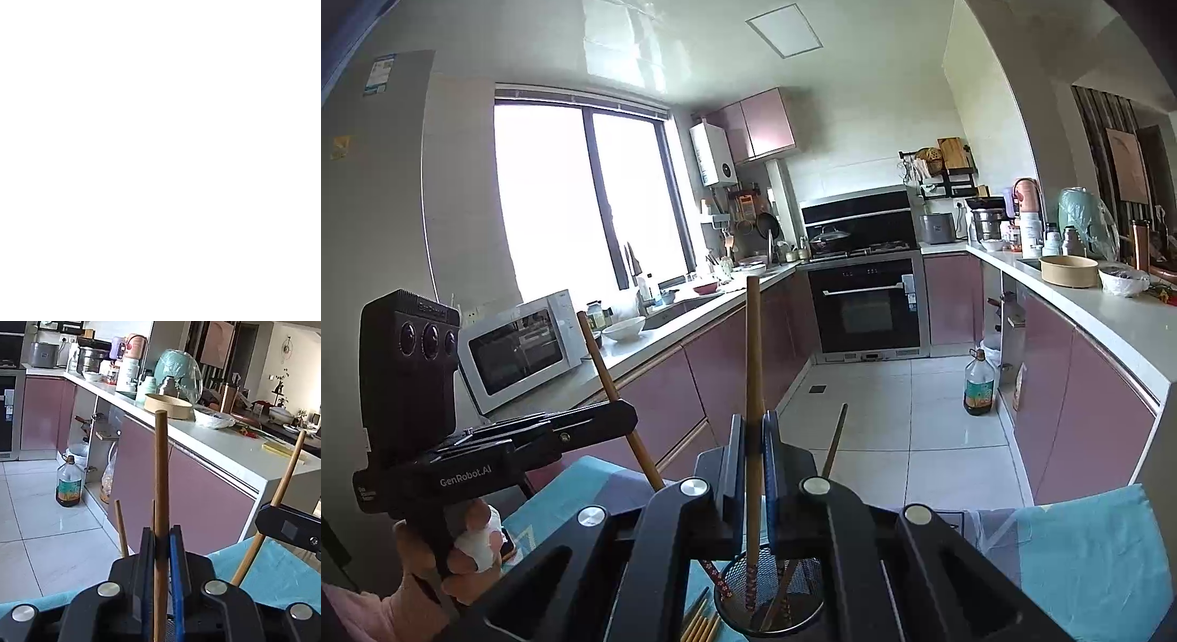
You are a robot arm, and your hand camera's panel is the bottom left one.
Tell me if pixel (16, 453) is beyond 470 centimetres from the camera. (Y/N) N
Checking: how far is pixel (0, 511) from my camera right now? 152 centimetres
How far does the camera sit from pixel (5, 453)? 204 centimetres
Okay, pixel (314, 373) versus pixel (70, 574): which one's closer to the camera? pixel (70, 574)
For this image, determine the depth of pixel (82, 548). 146 centimetres
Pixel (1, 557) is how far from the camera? 122 centimetres
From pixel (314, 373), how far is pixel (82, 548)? 554 centimetres
